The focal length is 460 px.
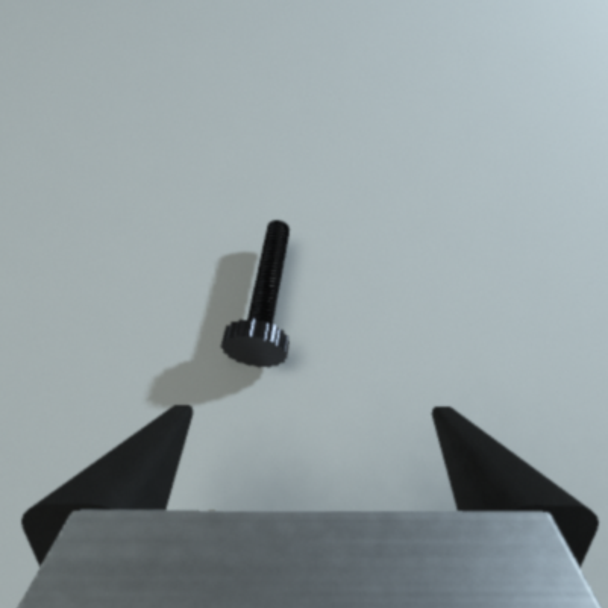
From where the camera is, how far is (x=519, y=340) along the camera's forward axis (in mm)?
243

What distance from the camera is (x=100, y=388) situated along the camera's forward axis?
0.195 metres

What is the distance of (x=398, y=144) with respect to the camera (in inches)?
12.26

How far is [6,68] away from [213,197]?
0.146m

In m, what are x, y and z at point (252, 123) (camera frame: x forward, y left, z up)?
(0.298, 0.031, 0.109)

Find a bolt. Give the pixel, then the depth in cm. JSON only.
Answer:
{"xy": [253, 335], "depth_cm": 18.8}

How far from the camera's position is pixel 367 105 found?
0.328 m

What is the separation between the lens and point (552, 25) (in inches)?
17.13

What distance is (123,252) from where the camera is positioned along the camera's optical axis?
9.17 inches

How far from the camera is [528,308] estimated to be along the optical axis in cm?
25.6

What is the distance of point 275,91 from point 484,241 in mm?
166

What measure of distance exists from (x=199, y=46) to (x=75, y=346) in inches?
9.02

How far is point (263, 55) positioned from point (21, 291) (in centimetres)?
22.7

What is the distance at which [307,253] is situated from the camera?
251 millimetres

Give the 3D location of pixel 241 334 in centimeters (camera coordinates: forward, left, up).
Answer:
(18.9, 2.5, -1.3)
